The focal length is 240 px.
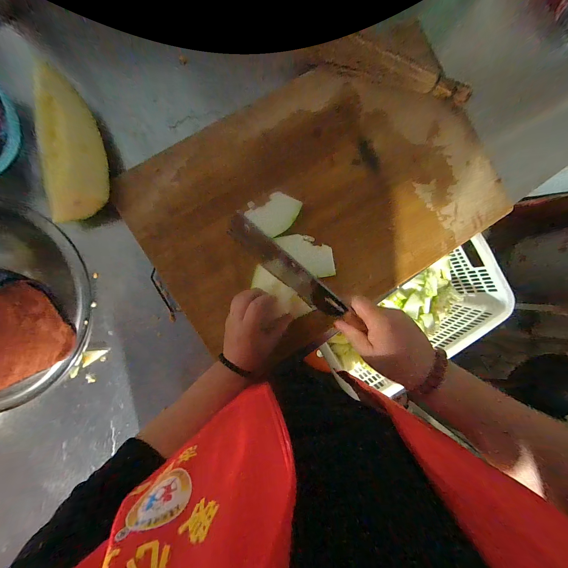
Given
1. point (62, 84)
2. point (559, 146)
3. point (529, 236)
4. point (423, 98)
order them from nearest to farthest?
point (62, 84) → point (423, 98) → point (559, 146) → point (529, 236)

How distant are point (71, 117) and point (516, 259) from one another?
159.7cm

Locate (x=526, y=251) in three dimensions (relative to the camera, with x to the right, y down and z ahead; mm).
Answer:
(1070, -144, 1061)

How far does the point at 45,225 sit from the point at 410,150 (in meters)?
0.68

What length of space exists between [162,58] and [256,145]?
0.24 metres

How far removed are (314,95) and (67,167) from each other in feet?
1.41

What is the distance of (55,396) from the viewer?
43.8cm

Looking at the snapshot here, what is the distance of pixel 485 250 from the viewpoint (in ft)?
2.24

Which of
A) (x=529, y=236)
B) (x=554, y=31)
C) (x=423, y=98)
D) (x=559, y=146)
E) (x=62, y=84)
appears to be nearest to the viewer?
(x=62, y=84)

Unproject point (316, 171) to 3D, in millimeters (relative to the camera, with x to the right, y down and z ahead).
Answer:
(63, -215, 462)

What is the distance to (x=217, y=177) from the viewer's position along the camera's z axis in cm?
43.3

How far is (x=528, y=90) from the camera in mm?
648

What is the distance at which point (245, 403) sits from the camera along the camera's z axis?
244mm

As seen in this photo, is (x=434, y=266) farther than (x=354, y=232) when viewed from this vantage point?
Yes

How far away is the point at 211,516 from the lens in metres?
0.14

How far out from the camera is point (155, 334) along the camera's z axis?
0.45 meters

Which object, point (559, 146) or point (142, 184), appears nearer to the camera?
point (142, 184)

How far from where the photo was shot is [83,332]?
43.6 centimetres

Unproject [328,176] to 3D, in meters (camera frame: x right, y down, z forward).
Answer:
(0.087, -0.206, 0.462)

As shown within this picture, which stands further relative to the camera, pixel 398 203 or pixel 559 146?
pixel 559 146

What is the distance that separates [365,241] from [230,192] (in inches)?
10.42

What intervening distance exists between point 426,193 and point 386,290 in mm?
209

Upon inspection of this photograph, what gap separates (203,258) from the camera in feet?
1.42
